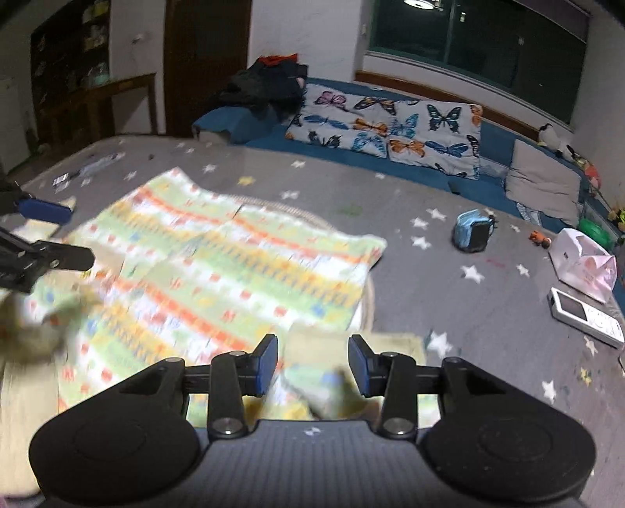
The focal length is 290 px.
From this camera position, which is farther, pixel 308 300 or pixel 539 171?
pixel 539 171

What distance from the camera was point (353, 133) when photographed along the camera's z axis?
152.3 centimetres

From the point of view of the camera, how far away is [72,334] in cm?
17.1

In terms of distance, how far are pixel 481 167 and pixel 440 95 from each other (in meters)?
0.643

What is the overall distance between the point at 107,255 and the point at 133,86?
2482mm

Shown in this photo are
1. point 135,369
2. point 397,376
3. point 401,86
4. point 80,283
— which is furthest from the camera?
point 401,86

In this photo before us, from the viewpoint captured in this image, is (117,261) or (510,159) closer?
(117,261)

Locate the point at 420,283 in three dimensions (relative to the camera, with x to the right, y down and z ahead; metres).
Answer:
(0.106, 0.013, 0.272)

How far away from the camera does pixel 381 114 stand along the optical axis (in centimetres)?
151.8

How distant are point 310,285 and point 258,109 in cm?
145.8

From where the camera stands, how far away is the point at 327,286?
249mm

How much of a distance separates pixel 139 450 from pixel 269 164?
18.22 inches

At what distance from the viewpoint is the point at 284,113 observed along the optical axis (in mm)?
1619

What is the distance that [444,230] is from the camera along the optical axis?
35.5cm

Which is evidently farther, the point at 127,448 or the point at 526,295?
the point at 526,295

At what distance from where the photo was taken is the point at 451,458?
0.138 feet

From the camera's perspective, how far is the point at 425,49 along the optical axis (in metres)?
1.814

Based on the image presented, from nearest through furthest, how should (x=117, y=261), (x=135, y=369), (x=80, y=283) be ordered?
1. (x=135, y=369)
2. (x=80, y=283)
3. (x=117, y=261)

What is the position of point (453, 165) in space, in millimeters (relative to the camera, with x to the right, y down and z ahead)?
(828, -618, 1485)

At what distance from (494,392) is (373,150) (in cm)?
162.3

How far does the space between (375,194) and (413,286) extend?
0.621 ft

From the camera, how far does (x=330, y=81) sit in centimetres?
161.0

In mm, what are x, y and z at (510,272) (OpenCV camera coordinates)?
(249, 2, 304)
